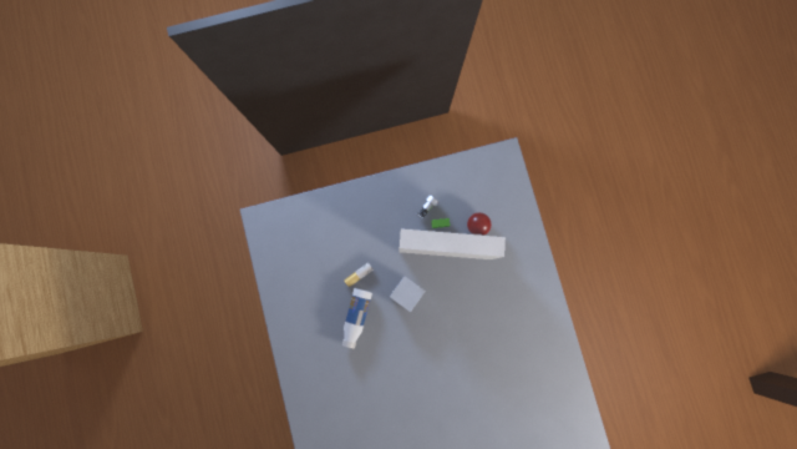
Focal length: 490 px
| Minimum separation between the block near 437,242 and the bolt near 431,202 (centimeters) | 4.0 |
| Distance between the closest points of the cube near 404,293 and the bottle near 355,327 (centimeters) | 4.1 |
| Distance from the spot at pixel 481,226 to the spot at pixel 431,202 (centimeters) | 12.8 |
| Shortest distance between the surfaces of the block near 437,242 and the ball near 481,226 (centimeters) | 1.0 |
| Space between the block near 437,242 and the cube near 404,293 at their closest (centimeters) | 5.5 |
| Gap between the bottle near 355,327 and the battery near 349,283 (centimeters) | 1.1 |
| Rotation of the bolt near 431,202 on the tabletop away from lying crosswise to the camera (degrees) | 51 |
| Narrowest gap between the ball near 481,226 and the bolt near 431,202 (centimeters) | 7.9 |
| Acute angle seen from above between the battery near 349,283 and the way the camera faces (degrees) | 53 |
